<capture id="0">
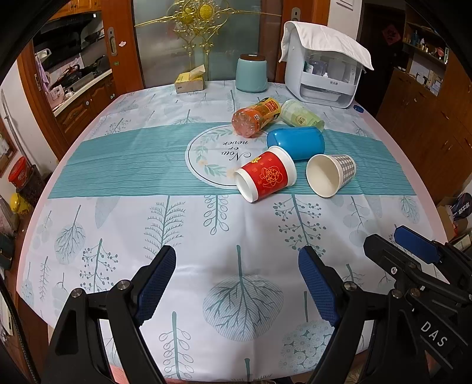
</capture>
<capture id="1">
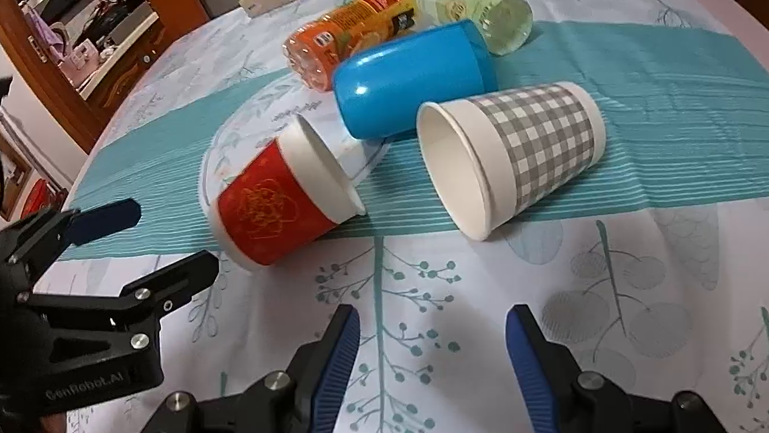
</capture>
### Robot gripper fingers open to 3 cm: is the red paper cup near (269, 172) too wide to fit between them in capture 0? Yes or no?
yes

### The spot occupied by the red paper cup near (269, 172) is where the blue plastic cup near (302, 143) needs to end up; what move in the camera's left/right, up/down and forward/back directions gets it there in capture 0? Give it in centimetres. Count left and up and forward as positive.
7.6, -6.6, -5.7

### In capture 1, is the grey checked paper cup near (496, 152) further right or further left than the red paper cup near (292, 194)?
right

